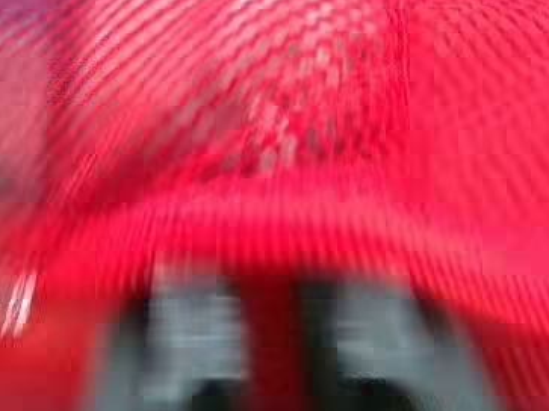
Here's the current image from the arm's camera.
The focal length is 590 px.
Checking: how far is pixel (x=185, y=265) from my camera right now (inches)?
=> 2.5 inches
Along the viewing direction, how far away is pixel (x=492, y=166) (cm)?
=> 8.7 centimeters
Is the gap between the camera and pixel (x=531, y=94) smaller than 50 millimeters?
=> no
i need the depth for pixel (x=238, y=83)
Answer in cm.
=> 7.9 centimeters
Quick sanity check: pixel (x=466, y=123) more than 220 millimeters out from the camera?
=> no
